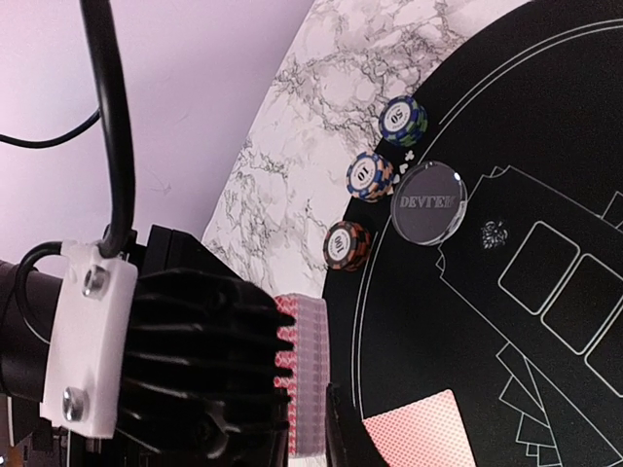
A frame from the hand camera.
nearer to lens (the surface at 205,115 / the surface at 575,279) - The surface at 575,279
nearer of the surface at 323,284 and the surface at 571,322 - The surface at 571,322
distance camera to the surface at 538,44 - 0.170 m
depth to the surface at 438,132 - 0.235 m
viewer distance to the surface at 242,196 - 0.500 m
